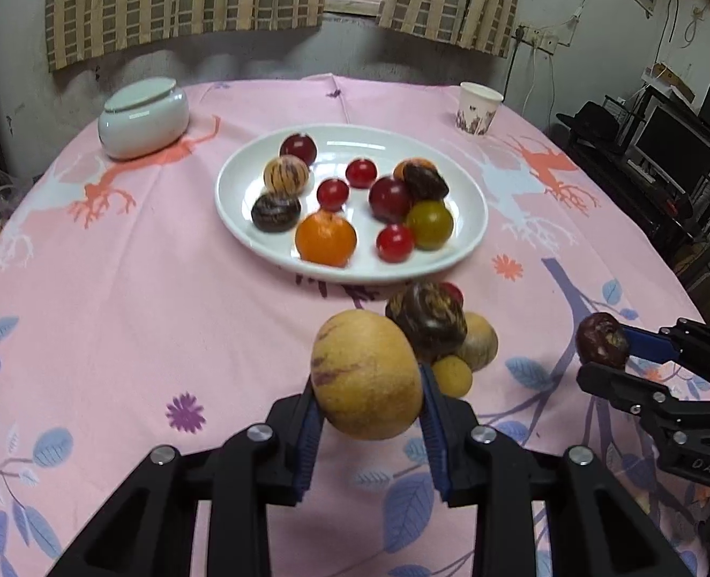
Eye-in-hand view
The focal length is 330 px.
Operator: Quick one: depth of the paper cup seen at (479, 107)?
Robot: Its depth is about 16.9 inches.
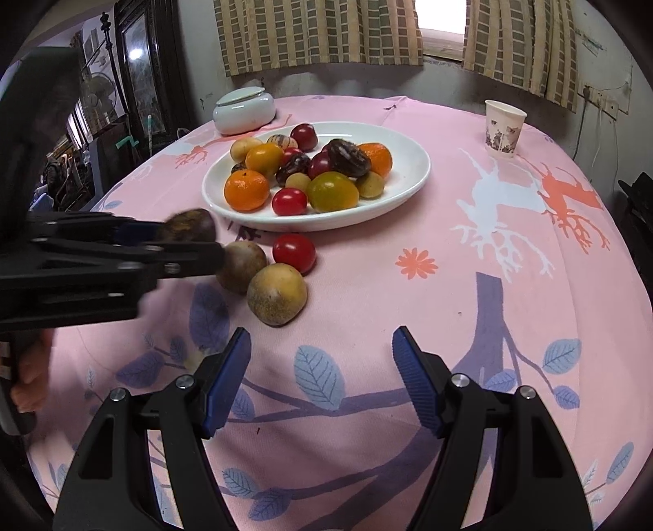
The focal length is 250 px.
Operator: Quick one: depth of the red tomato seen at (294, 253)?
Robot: Its depth is about 7.0 inches.
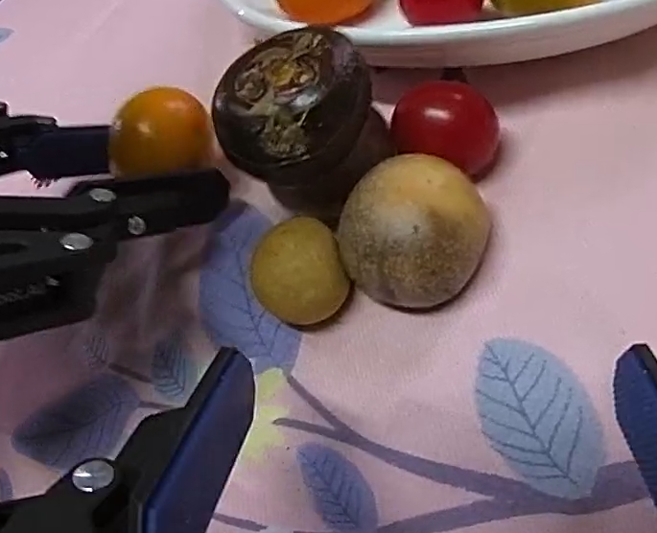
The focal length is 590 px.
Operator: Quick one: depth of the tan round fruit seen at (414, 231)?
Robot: Its depth is about 5.6 inches.
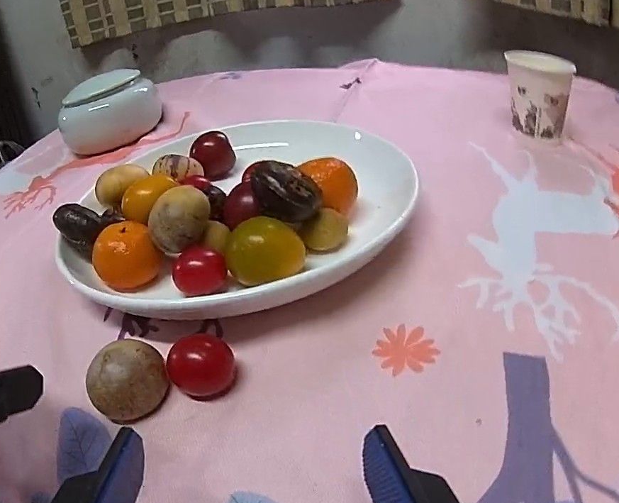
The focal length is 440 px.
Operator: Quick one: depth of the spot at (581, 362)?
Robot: Its depth is about 7.3 inches.
